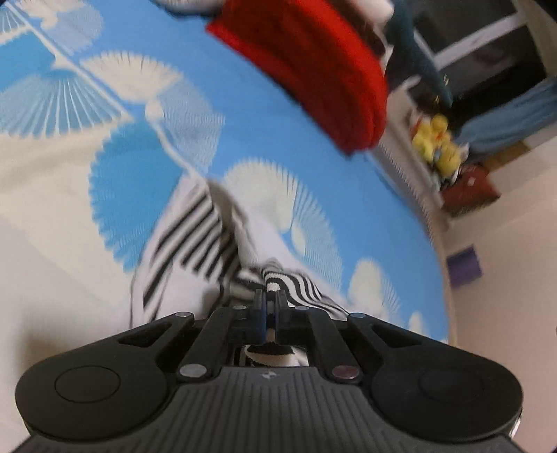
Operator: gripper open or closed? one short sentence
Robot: The gripper looks closed.
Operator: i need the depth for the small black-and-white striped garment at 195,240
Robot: Around 29.7 centimeters
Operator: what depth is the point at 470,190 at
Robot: Around 124.4 centimeters
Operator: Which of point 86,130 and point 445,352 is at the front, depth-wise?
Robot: Point 445,352
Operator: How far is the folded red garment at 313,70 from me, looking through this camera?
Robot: Around 57.3 centimeters
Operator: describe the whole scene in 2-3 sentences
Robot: A black gripper is over a soft surface covered with a blue and cream fan-patterned sheet. A black-and-white striped cloth item lies rumpled by the gripper, with a bright red item further back. The background on the right is blurry, with a small yellow object and some other items.
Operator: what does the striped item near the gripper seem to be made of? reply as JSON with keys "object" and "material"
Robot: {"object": "striped item", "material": "fabric"}
